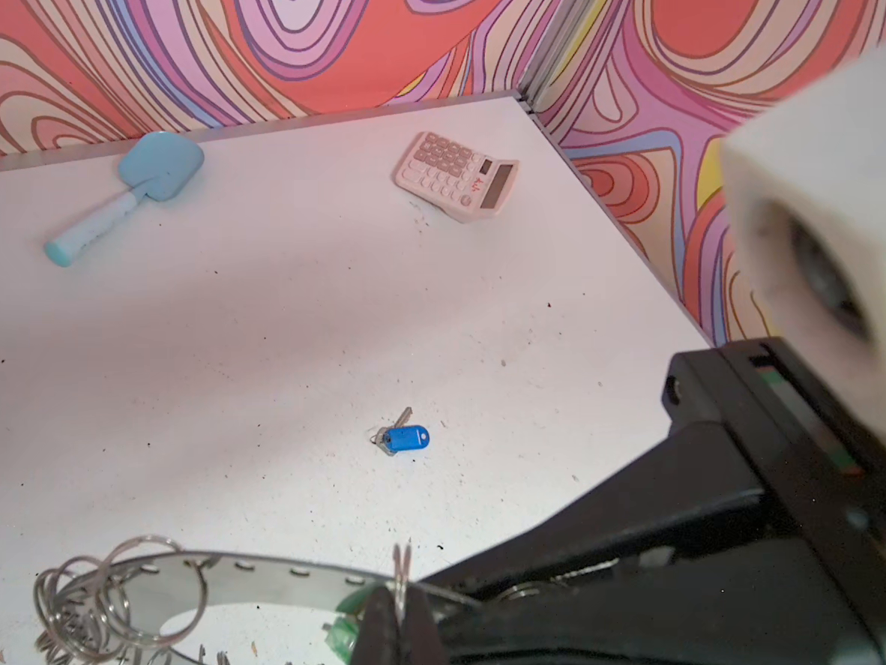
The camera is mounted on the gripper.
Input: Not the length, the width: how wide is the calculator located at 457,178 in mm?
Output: 148mm
